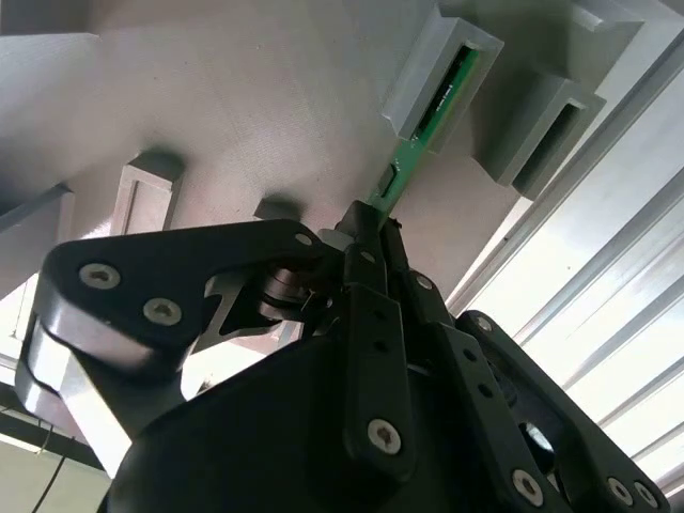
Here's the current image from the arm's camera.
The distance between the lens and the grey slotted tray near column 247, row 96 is 0.145 metres.
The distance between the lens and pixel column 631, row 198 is 0.167 metres.
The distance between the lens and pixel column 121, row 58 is 0.139 metres.
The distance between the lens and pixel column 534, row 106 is 0.135 metres.
